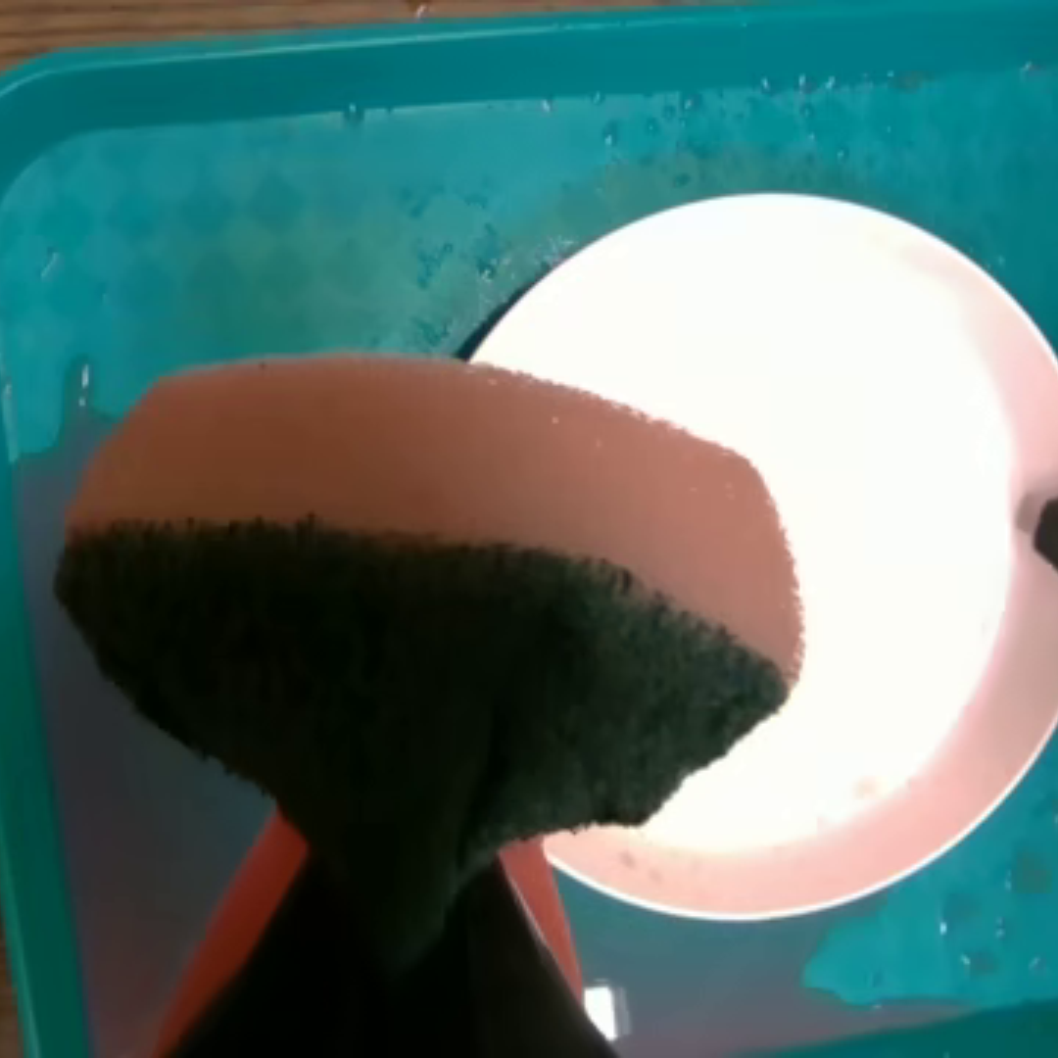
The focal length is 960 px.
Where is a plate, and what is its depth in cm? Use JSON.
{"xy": [777, 318], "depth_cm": 25.3}
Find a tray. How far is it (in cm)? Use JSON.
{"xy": [221, 201], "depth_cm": 24.3}
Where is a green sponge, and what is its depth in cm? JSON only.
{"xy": [468, 700], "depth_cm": 6.4}
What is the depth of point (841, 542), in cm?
26.1
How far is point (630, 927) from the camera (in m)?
0.270
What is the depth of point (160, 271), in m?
0.243
